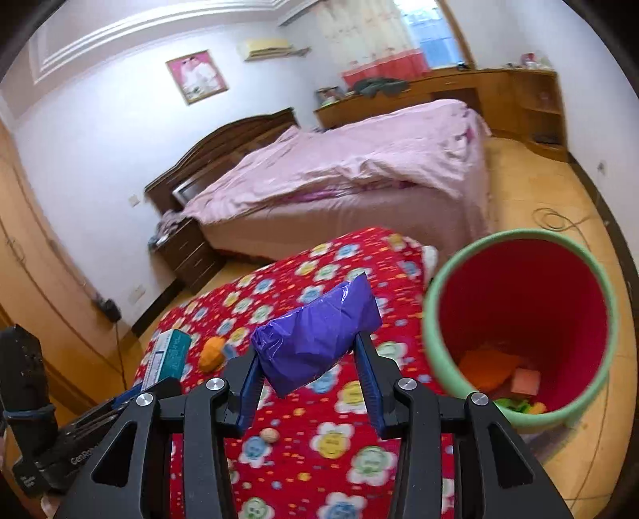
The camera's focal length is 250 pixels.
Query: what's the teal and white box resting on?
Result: The teal and white box is on the red floral cloth.
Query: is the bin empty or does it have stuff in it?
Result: has a few items in it
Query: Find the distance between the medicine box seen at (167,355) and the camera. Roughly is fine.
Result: 16cm
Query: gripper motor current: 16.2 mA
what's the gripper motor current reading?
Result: 16.2 mA
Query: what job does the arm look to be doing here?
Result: It looks to be picking items off the floral cloth and putting them in the bin.
